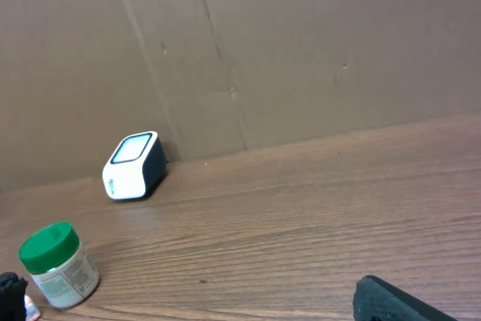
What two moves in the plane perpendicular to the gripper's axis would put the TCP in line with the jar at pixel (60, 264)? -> 15.7 cm to the left / 18.0 cm down
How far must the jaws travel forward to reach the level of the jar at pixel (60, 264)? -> 22.0 cm
